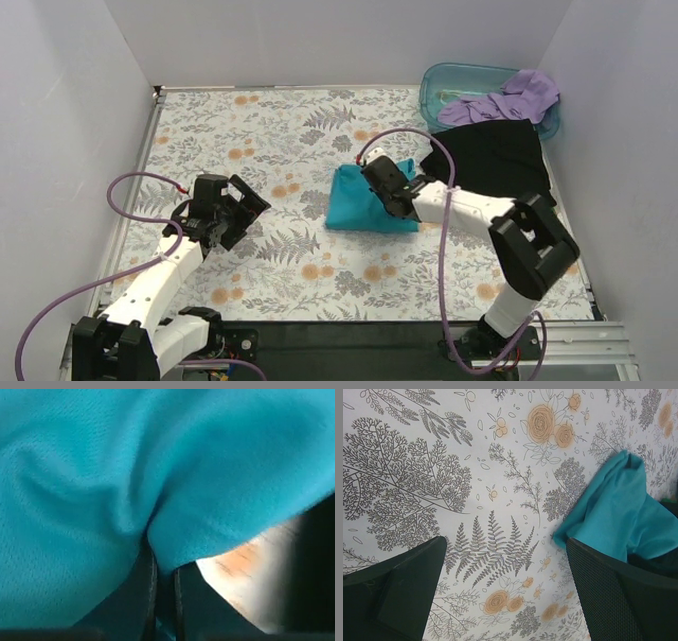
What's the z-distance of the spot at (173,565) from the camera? approx. 4.7 inches
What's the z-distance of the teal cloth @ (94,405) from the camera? approx. 5.1 inches
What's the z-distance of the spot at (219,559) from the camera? approx. 8.5 inches
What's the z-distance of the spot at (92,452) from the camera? approx. 5.1 inches
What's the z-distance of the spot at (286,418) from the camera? approx. 4.5 inches
